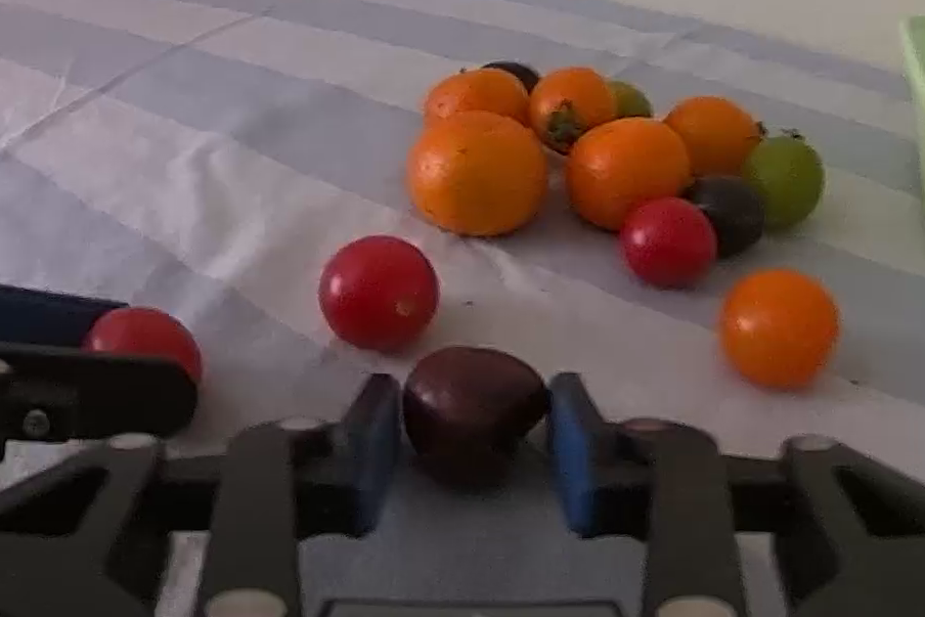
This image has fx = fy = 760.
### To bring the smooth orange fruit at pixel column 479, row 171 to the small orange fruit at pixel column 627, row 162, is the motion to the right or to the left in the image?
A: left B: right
B: right

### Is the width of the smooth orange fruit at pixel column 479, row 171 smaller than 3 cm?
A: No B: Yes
A: No

